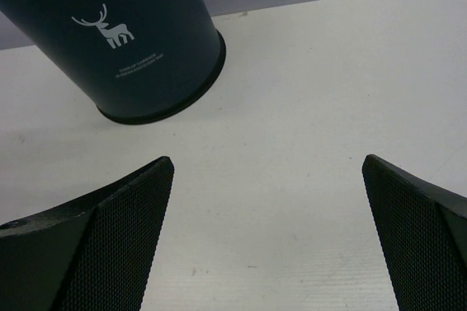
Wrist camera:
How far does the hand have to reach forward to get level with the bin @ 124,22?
Approximately 227 mm
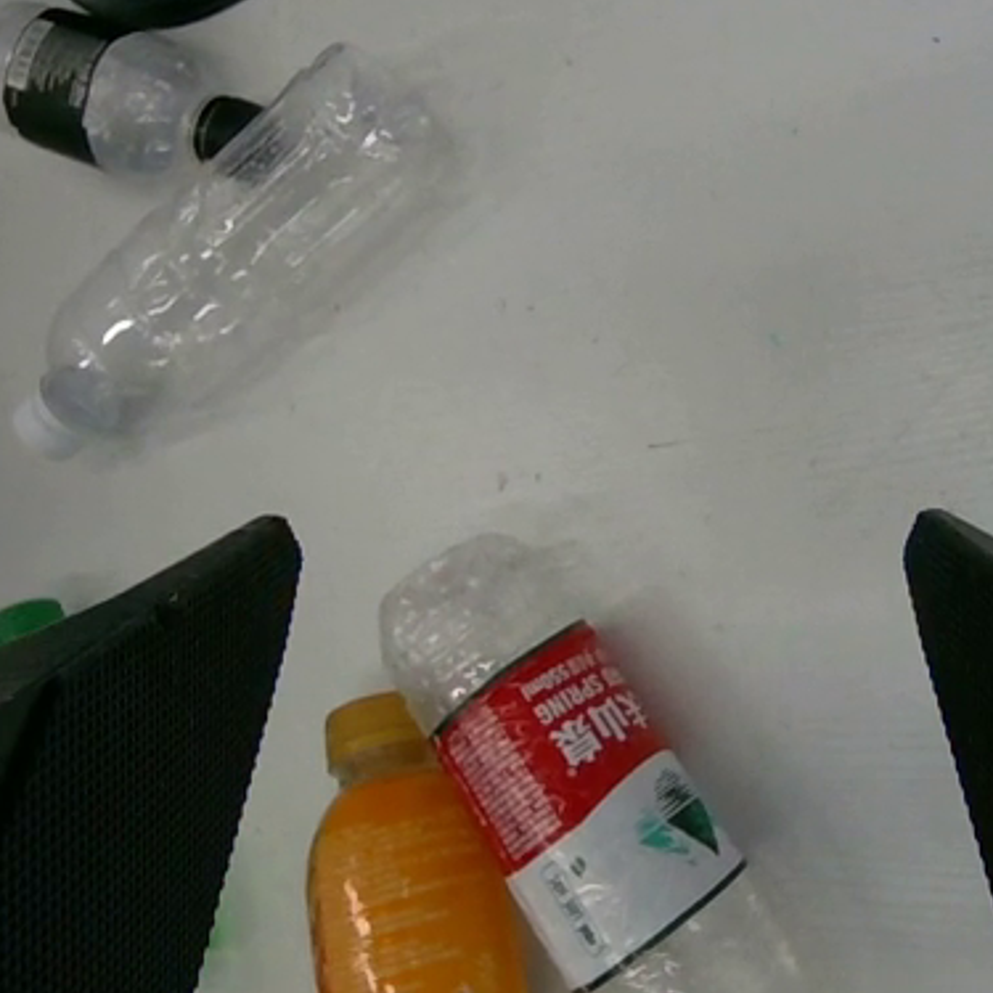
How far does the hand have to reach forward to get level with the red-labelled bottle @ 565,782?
Approximately 19 mm
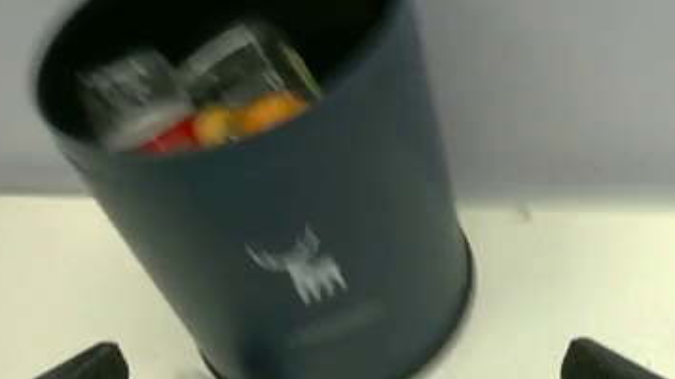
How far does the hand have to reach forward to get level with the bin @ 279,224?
Approximately 178 mm
